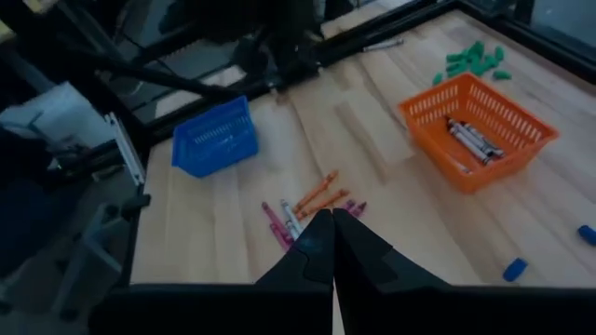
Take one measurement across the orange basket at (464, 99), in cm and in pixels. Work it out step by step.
Real span: about 15.1 cm
Edge pixels: (438, 85), (516, 170)
Apparent span = sqrt((516 - 438)^2 + (170 - 85)^2) = 115 px
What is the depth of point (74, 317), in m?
1.504
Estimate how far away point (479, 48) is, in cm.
50.4
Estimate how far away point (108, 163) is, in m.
0.689
